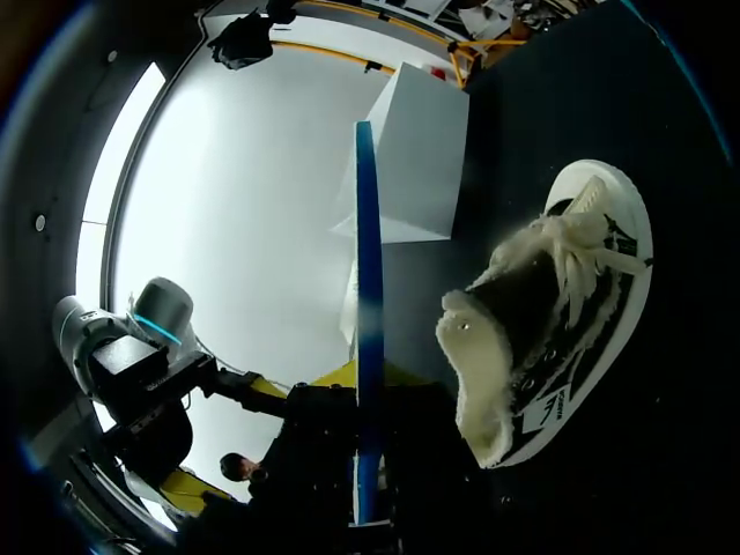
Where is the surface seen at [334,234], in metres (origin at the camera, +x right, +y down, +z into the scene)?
(-0.233, -0.254, 1.507)

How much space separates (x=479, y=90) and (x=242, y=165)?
4.833 ft

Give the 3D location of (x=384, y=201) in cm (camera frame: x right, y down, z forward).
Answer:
(1.7, -9.7, 31.5)

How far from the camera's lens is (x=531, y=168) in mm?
209

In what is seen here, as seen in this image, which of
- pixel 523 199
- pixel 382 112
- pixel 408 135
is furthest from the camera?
pixel 382 112

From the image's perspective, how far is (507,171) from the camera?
0.25 metres

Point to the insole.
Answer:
(367, 325)

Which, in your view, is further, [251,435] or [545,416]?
[251,435]

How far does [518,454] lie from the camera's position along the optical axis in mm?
122

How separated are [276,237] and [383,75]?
1.46 metres

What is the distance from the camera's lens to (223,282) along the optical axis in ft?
4.47

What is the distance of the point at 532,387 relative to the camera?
97 millimetres

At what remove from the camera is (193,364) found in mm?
153

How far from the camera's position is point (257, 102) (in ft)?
4.11

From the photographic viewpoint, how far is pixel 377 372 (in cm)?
7.4

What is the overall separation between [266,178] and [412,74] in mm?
1311

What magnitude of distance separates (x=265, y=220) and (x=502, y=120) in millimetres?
1418

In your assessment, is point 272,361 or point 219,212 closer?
point 219,212
